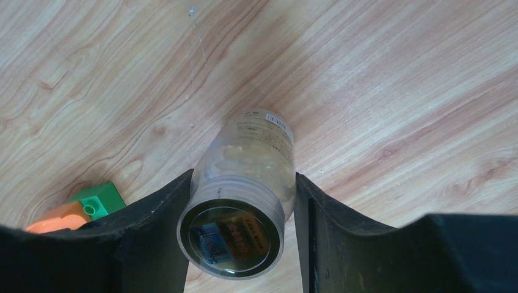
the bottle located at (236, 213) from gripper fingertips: 2.2 in
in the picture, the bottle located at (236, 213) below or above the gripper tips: below
